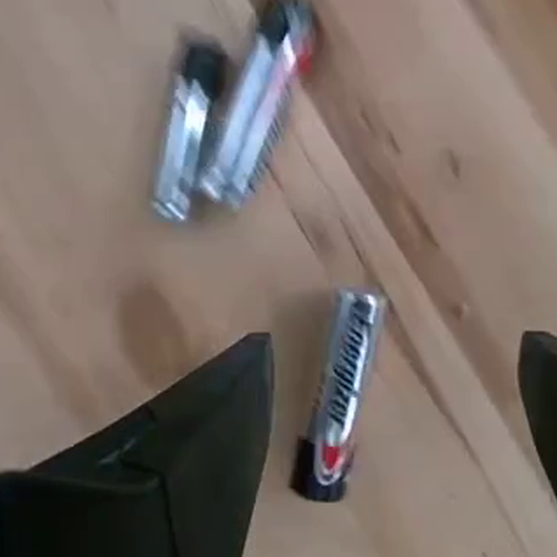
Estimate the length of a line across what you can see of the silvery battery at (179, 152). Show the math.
Actual size ≈ 4.4 cm
Endpoints: (164, 215), (208, 44)
Size in the image = sqrt((208 - 164)^2 + (215 - 44)^2) = 177 px
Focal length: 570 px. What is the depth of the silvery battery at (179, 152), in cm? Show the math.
Distance = focal length * actual size / size in the image = 570 * 4.4 / 177 = 14.2 cm
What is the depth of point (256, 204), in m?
0.142
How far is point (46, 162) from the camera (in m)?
0.145
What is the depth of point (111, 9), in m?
0.142
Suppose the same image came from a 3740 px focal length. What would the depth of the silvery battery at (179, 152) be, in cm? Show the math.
Distance = focal length * actual size / size in the image = 3740 * 4.4 / 177 = 93.0 cm
